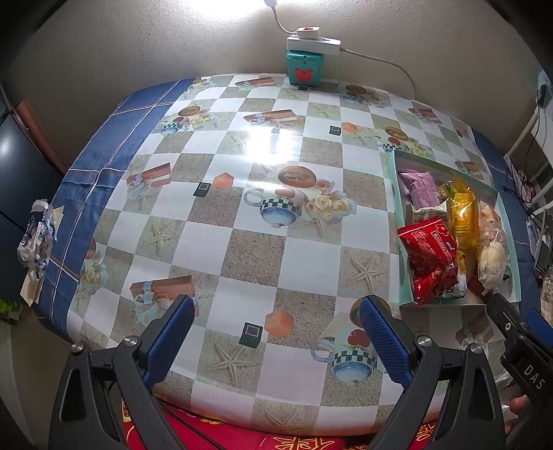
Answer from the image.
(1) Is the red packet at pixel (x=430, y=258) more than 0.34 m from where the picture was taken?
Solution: no
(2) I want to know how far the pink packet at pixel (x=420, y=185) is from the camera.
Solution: It's about 0.236 m away.
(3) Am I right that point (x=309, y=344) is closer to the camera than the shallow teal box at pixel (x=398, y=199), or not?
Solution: yes
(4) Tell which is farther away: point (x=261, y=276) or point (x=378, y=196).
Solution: Point (x=378, y=196), by depth.
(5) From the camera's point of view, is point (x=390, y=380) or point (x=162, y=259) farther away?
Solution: I'd go with point (x=162, y=259).
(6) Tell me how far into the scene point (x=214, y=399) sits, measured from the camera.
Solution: Roughly 0.172 m.
